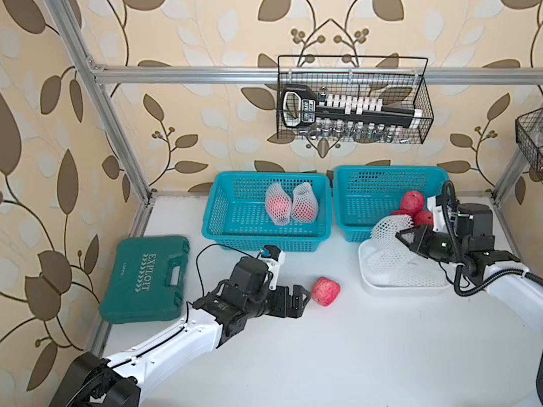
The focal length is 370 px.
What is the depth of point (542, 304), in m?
0.52
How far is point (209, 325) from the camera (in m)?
0.58
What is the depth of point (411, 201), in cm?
112.2
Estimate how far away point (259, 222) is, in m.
1.16
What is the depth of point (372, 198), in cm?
121.4
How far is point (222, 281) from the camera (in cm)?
67.9
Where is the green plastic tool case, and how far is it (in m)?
(147, 281), 0.965 m
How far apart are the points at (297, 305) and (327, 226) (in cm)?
31.2
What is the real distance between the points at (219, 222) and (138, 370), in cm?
67.0
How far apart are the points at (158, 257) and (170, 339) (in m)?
0.53
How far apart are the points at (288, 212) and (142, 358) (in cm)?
68.8
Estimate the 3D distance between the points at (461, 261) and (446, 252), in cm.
9.6
